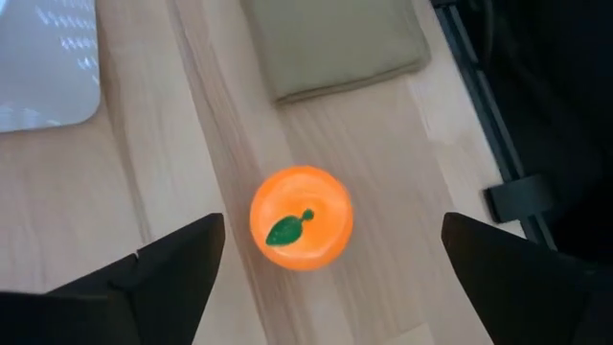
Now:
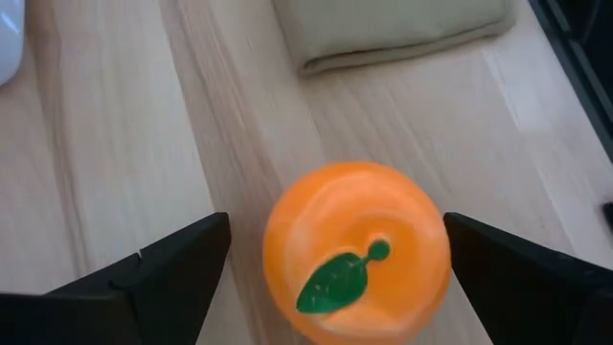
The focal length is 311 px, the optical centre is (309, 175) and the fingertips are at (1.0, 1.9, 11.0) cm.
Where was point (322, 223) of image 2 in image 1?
[278, 201]
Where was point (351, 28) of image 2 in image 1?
[309, 73]
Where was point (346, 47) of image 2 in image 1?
[304, 87]
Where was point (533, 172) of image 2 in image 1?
[436, 168]
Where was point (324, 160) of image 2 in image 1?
[291, 159]
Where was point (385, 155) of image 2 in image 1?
[332, 155]
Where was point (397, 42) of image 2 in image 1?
[341, 81]
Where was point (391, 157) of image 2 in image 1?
[336, 157]
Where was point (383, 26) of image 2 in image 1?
[332, 70]
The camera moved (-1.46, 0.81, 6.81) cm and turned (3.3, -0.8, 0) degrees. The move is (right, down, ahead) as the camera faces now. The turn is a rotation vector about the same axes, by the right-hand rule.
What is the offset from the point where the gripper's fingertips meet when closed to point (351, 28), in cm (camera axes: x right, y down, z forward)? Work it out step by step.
Same point in image 1: (309, 73)
Lens distortion: small
With the camera's turn undone = (309, 73) rotated by (-3.3, 0.8, 0) degrees = (313, 92)
Parallax in y = 92 - 28 = 64 px
Pixels from centre = 92 - 175 = -83 px
Depth = (focal length * move down - pixels from centre * move ahead) / parallax = (311 * 0.81 - (-83) * 6.81) / 64 = (251.91 - (-565.23)) / 64 = 817.14 / 64 = 12.8 cm
Right of the camera = (x - centre x) * depth / focal length = (351 - 309) * 12.8 / 311 = 1.7 cm
Down from the camera = (y - centre y) * depth / focal length = (28 - 175) * 12.8 / 311 = -6.1 cm
From the fingertips = (right, down, depth) - fingertips = (1.7, -6.1, 12.8) - (1.0, 1.9, 11.0) = (0.7, -8.0, 1.8) cm
If I closed now, would that point be between the fingertips? no
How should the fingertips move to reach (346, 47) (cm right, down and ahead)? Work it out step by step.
Same point in image 1: (304, 87)
Lens distortion: small
With the camera's turn undone = (304, 87) rotated by (-3.3, 0.8, 0) degrees = (308, 106)
Parallax in y = 106 - 47 = 59 px
Pixels from centre = 106 - 175 = -69 px
Depth = (focal length * move down - pixels from centre * move ahead) / parallax = (311 * 0.81 - (-69) * 6.81) / 59 = (251.91 - (-469.89)) / 59 = 721.8 / 59 = 12.2 cm
Right of the camera = (x - centre x) * depth / focal length = (346 - 309) * 12.2 / 311 = 1.5 cm
Down from the camera = (y - centre y) * depth / focal length = (47 - 175) * 12.2 / 311 = -5.0 cm
From the fingertips = (right, down, depth) - fingertips = (1.5, -5.0, 12.2) - (1.0, 1.9, 11.0) = (0.5, -6.9, 1.2) cm
If I closed now, would that point be between the fingertips? no
